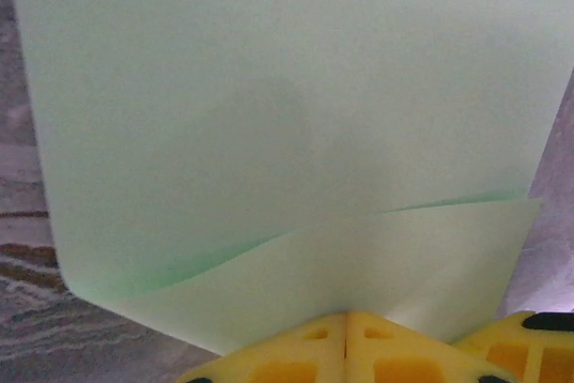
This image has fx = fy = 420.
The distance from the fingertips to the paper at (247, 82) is 2.4 in.
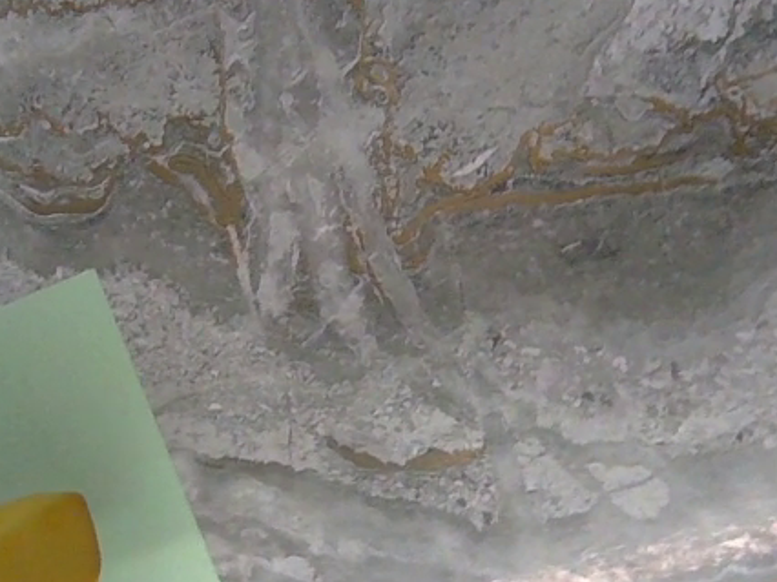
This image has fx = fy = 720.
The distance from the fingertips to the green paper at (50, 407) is 6.0 in.
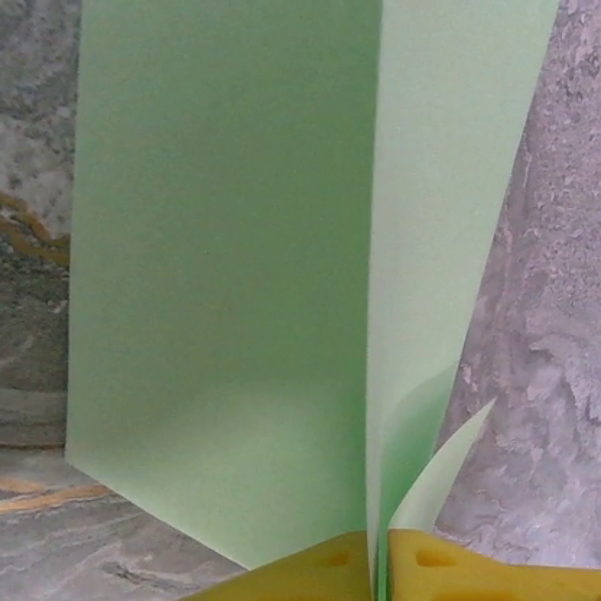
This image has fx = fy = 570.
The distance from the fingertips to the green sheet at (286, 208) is 2.3 in.
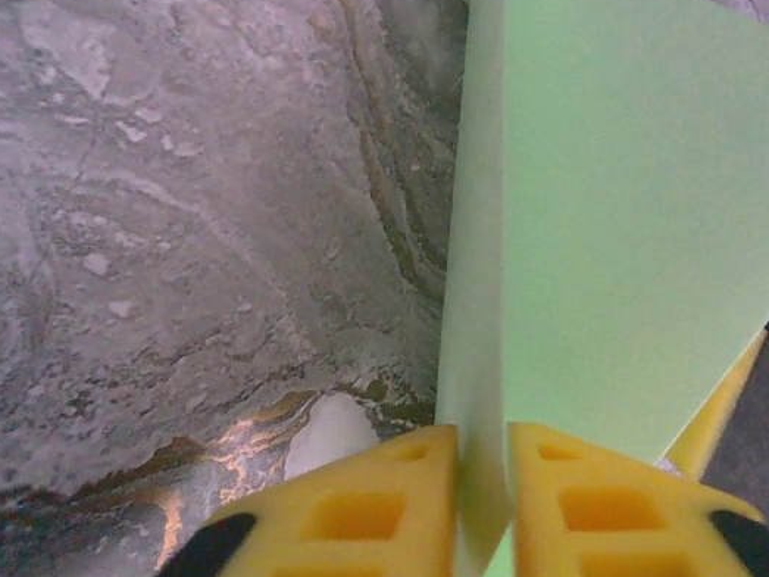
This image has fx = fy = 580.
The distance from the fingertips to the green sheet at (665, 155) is 2.2 in.
